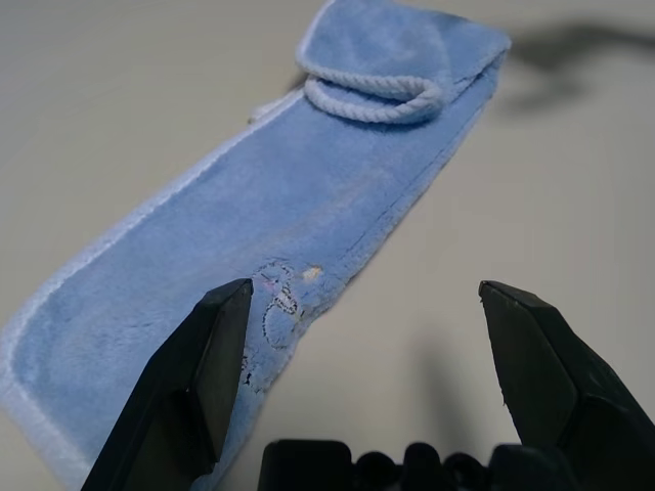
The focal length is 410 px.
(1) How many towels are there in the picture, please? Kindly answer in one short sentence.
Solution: There is one towel.
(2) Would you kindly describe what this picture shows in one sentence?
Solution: A light blue towel with a white cord loop and some embroidery lies partly folded on a pale surface, seen between the two dark fingers of a gripper.
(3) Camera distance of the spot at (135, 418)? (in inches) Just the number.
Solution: 2.6
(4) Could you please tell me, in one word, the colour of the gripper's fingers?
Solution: Black
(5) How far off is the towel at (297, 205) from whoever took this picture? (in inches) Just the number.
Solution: 6.9
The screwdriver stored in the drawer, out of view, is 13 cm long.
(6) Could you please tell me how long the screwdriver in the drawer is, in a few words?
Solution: 13 cm long
